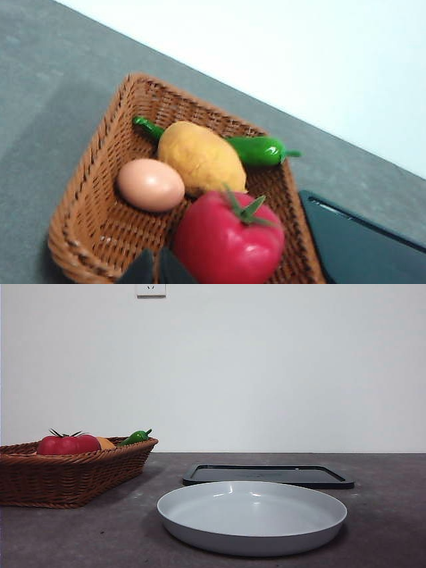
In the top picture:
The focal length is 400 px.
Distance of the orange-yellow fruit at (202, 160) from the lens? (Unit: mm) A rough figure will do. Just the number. 364
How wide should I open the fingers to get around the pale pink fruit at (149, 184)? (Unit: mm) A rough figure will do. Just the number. 59
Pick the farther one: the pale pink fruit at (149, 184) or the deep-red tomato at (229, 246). pale pink fruit
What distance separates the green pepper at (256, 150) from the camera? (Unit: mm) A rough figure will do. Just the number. 421
